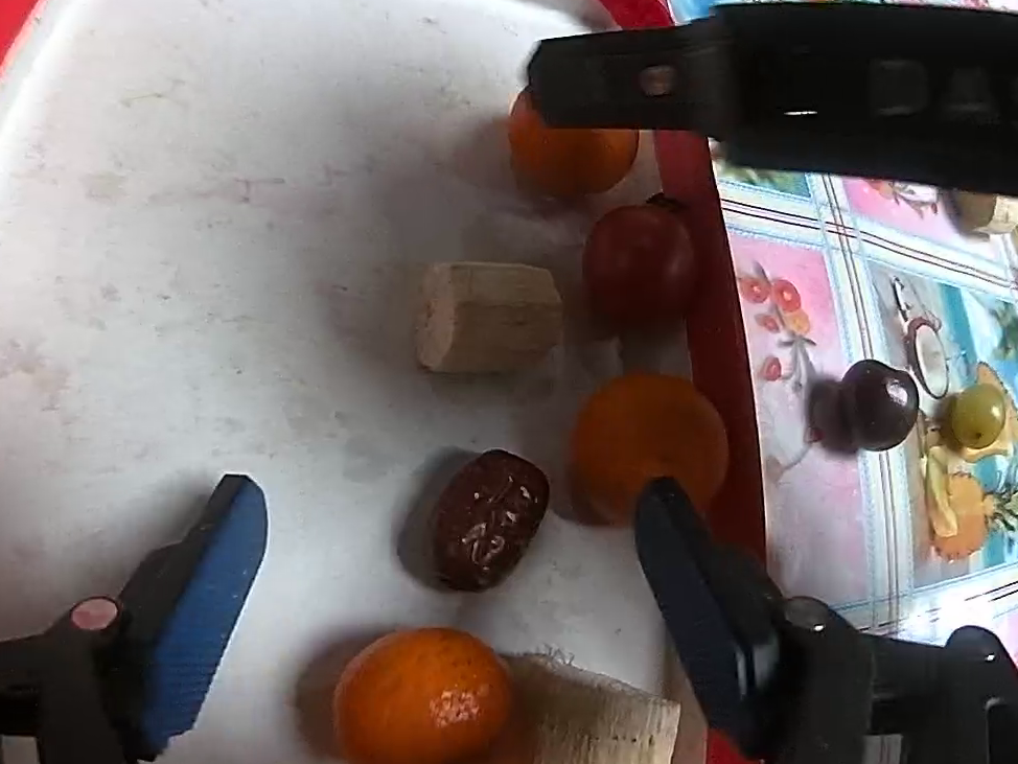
When the dark date is pulled away from the green fruit at column 977, row 408, which side of the dark date goes first, right or left? Answer in JSON.
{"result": "left"}

In the camera view, does sliding the green fruit at column 977, row 408 away from the dark date mean moving it left or right? Answer in JSON.
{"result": "right"}

If the items were numbered upward starting from the bottom of the picture, which of the tomato at column 641, row 256 or the dark date gets the larger number? Answer in JSON.
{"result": "the tomato"}

If you read the image row by row starting at the top edge, which of the dark date or the tomato at column 641, row 256 comes up first? Answer in JSON.
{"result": "the tomato"}

If the tray at column 176, row 181 is the target, which direction of camera turn would worsen the aim, left or right? Answer in JSON.
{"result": "right"}

